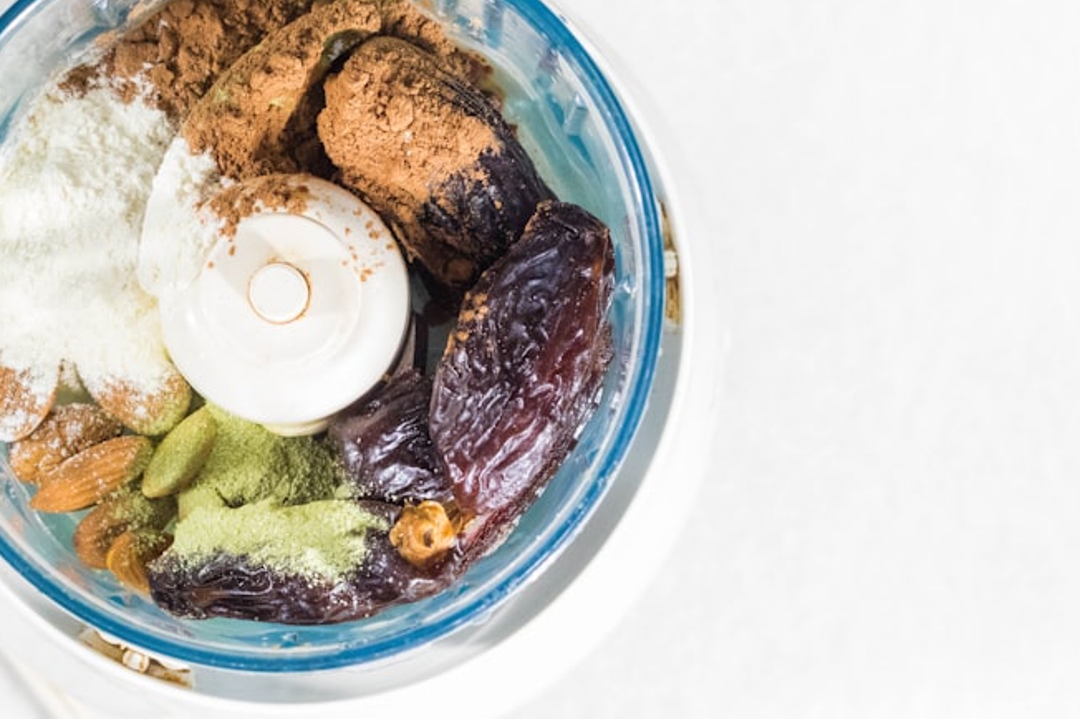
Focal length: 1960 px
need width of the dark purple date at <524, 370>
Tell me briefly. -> roughly 2.3cm
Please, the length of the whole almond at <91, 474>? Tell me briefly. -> Looks like 2.1cm.
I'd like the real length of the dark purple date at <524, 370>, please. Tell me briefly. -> Somewhere around 5.3cm.
